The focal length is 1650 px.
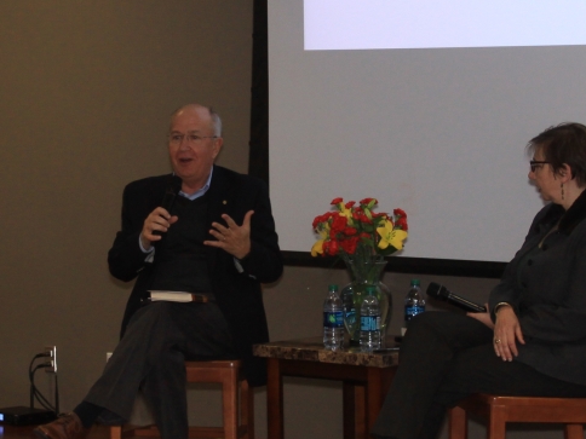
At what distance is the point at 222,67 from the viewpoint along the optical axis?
6380 mm

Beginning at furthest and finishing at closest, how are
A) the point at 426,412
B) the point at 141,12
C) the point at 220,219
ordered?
the point at 141,12, the point at 220,219, the point at 426,412

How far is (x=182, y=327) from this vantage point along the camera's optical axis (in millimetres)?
5293

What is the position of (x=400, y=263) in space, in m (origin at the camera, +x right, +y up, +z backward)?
(0.38, -0.15, -5.83)

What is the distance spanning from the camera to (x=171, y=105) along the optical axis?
655cm

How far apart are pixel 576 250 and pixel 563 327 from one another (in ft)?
0.74

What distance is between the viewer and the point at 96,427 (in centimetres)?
674

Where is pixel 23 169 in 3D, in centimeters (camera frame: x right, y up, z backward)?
(-114, 21, -699)

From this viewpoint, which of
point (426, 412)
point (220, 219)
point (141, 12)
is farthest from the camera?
point (141, 12)

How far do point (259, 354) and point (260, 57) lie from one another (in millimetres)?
1456

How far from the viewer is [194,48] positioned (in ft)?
21.2

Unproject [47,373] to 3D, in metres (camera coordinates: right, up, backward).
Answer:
(-1.05, -0.66, -7.02)

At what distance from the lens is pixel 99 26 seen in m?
6.74

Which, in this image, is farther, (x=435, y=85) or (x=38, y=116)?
(x=38, y=116)

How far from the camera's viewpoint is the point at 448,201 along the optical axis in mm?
5655

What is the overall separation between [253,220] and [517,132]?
0.92 m

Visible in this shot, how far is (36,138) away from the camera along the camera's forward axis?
6.95 metres

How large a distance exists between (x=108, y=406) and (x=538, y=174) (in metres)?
1.54

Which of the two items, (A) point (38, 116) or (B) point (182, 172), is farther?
(A) point (38, 116)

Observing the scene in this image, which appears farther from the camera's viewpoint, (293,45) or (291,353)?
(293,45)

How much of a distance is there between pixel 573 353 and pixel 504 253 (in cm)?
96

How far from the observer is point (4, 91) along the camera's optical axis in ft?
23.1

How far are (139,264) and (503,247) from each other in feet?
4.00
